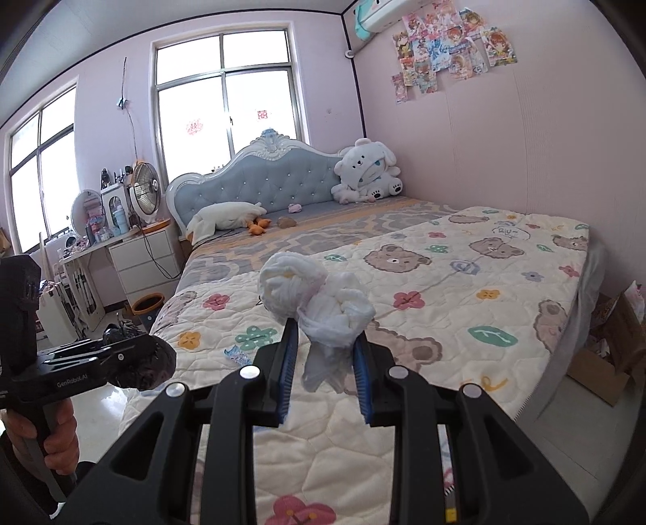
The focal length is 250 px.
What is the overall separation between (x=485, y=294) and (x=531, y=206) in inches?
42.06

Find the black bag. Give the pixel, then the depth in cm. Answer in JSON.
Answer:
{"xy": [141, 364], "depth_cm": 15.4}

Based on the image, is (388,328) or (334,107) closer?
(388,328)

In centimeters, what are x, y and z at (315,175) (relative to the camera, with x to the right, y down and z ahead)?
(-9.1, -82.1, 225.9)

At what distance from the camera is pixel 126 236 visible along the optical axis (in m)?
1.542

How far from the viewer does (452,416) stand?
62mm

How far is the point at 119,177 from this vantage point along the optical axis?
1.598 metres

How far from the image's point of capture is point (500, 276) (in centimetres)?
60.0

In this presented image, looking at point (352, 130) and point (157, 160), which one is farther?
point (352, 130)

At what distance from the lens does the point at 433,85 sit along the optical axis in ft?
4.564

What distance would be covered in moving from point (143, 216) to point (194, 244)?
1.981 feet

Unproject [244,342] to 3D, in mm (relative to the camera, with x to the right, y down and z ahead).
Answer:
(-176, 174, 502)

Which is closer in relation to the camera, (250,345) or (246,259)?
(250,345)

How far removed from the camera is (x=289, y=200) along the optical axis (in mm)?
2220

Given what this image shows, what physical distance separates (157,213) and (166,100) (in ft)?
3.908

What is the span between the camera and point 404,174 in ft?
6.965

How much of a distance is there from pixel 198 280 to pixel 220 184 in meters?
1.359

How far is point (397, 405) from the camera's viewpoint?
0.224ft
